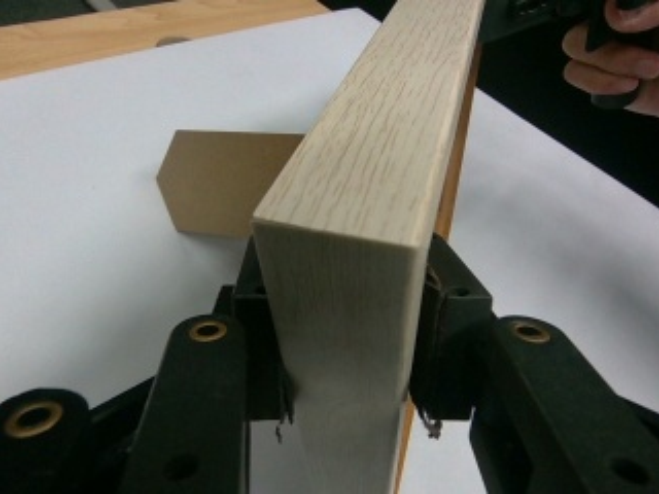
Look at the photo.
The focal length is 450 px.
The z-distance from the camera to the brown cardboard prop at column 219, row 180 is 24.9 centimetres.
Measured from the camera, the spot at column 579, row 250 is 39.1 centimetres away.
The spot at column 285, row 371 is at a depth of 8.1 centimetres.
The depth of the spot at column 188, row 462 is 4.9 centimetres.
